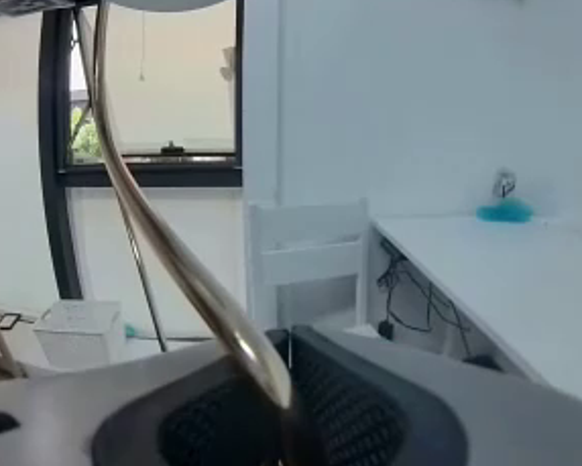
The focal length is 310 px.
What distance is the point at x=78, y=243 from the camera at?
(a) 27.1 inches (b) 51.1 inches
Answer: b
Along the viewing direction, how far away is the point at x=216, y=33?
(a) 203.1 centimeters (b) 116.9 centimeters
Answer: b
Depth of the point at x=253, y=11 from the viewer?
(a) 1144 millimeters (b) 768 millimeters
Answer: b
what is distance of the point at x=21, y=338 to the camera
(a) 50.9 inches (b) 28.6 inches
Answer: a
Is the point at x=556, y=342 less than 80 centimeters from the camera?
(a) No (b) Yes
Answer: b
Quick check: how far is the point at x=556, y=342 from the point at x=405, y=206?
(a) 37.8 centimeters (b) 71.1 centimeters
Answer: b
